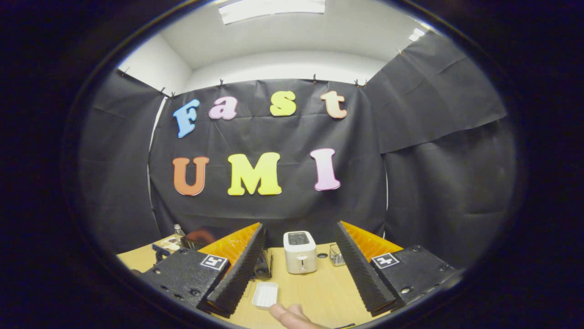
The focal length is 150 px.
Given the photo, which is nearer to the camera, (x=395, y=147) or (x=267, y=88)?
(x=395, y=147)

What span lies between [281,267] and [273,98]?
4.118 feet

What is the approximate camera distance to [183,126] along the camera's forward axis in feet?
2.95

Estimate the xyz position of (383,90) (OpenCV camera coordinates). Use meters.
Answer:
(0.659, -0.647, 0.784)

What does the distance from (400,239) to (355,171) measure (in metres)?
0.66

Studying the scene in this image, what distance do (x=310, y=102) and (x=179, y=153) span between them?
111.9 centimetres

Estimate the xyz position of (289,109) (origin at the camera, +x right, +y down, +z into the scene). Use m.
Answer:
(-0.035, -0.498, 1.015)

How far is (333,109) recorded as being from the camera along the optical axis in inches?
39.79

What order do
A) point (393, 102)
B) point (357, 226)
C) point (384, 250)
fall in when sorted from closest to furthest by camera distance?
point (384, 250), point (393, 102), point (357, 226)

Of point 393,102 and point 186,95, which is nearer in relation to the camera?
point 393,102

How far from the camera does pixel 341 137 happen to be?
0.97 m

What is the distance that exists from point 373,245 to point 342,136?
3.222 feet

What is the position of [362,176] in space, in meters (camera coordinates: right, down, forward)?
(0.485, 0.067, 0.943)

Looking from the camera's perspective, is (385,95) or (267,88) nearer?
(385,95)

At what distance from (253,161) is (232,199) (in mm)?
327

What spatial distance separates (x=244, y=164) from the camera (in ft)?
3.10

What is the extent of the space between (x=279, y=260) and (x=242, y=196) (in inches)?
20.24

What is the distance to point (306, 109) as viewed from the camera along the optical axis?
1022mm

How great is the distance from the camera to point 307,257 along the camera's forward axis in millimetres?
486

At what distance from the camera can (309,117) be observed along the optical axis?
101.1 cm

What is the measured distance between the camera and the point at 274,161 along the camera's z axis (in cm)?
96.6

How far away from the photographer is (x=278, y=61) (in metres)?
1.09

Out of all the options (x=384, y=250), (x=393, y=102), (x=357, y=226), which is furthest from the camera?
(x=357, y=226)
